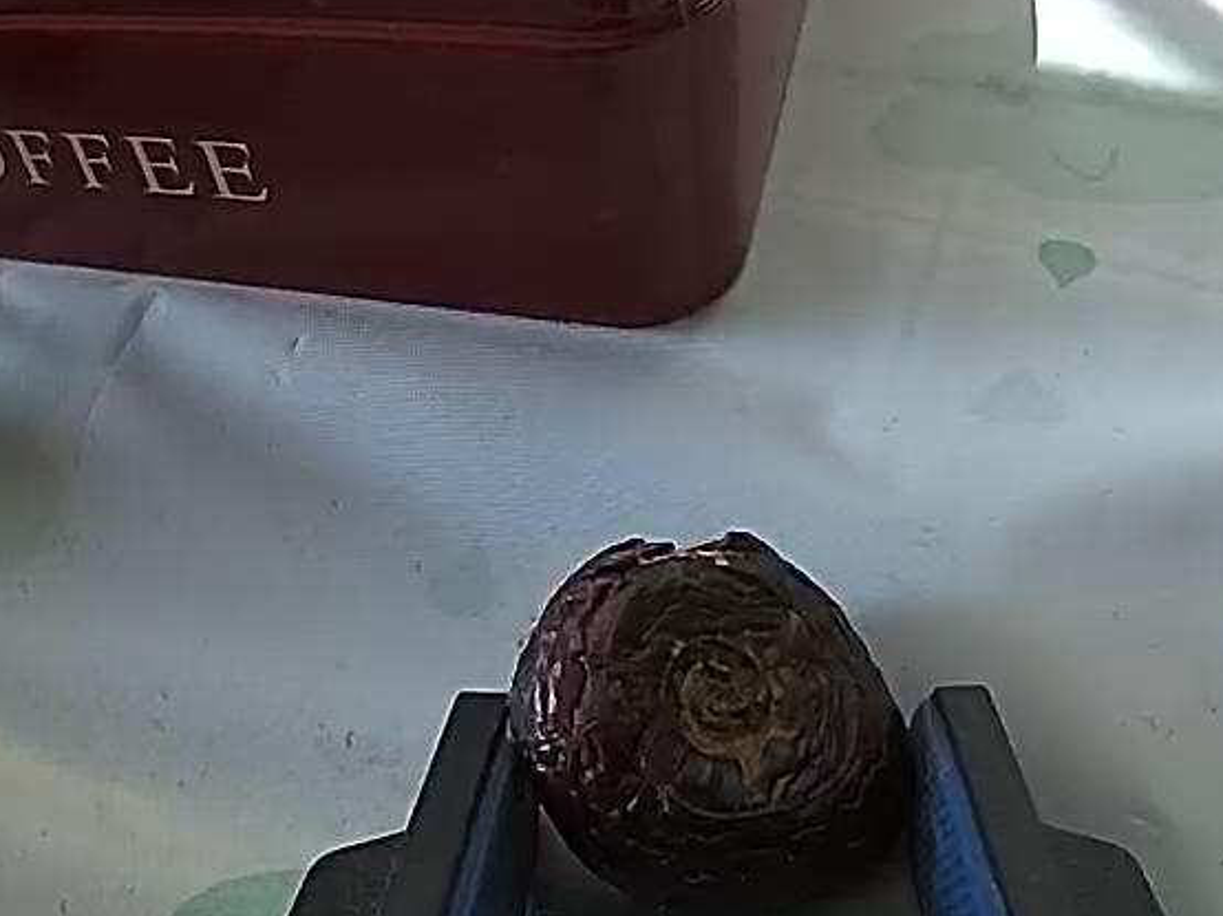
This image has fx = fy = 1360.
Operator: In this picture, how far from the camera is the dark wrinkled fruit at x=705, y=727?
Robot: 4.3 inches
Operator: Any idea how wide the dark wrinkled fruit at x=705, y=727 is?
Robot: 1.2 inches
